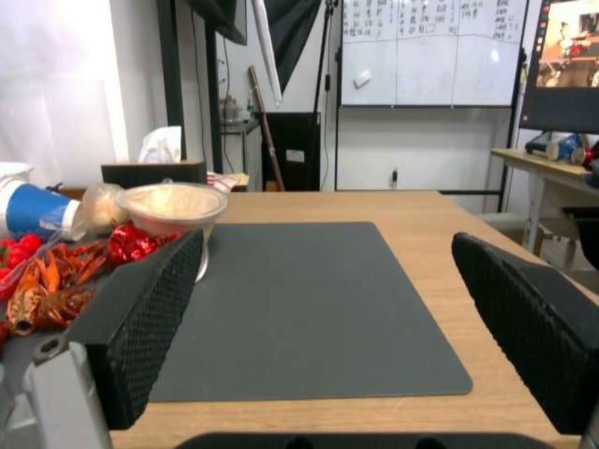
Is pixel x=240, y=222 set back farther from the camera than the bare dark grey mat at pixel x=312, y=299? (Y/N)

Y

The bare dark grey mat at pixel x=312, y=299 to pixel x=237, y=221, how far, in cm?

about 30.8 cm

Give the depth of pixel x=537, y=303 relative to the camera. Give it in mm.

about 81 mm

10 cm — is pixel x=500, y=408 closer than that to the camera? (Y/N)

N

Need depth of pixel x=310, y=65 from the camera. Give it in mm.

about 2664 mm

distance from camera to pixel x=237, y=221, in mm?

about 639 mm

